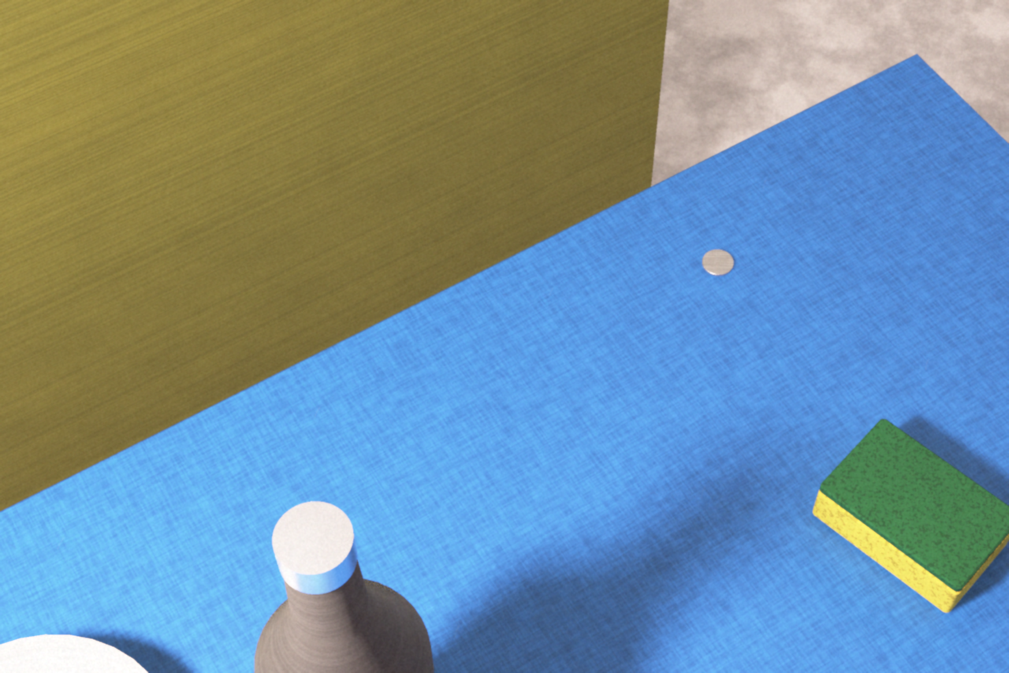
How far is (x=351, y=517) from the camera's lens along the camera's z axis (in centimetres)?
94.5

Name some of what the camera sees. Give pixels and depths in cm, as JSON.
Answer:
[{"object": "coin", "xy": [717, 262], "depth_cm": 103.9}]

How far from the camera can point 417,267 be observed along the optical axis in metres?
1.55

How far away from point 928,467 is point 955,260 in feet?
0.59

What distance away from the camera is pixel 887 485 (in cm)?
91.3

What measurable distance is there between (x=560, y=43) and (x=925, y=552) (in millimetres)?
666

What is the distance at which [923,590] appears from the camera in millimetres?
906

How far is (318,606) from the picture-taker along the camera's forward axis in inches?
24.39

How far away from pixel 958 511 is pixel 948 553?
27mm

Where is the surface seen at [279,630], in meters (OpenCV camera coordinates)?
(-0.092, 0.120, 0.669)

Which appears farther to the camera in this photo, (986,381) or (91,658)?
(986,381)

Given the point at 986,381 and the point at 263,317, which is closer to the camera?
the point at 986,381

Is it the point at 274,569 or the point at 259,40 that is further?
the point at 259,40

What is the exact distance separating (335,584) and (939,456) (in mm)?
442

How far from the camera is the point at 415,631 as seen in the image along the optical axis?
27.26 inches

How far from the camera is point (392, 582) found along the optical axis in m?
0.92

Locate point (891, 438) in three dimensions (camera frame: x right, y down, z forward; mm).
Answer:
(220, 58, 929)

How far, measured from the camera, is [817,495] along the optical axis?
3.029 ft
